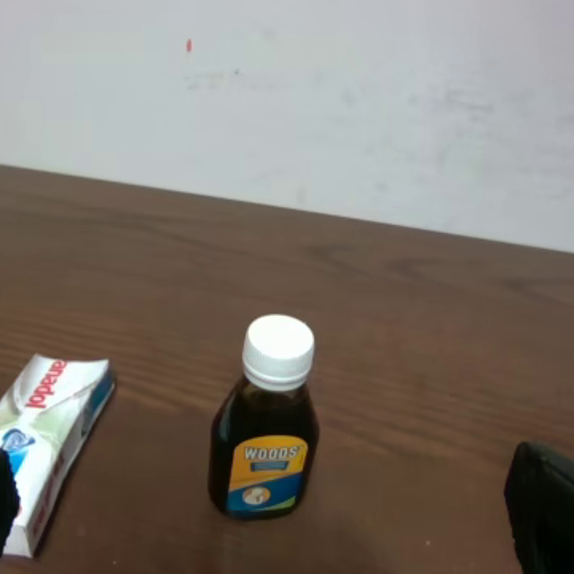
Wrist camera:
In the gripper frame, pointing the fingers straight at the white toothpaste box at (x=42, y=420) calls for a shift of 11.0 cm to the left and 11.0 cm down.
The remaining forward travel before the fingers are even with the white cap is 11.9 cm.
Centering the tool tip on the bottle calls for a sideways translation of 0.7 cm to the right.
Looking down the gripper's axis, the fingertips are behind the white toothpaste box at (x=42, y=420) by 14.3 cm.
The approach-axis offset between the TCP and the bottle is 10.9 cm.
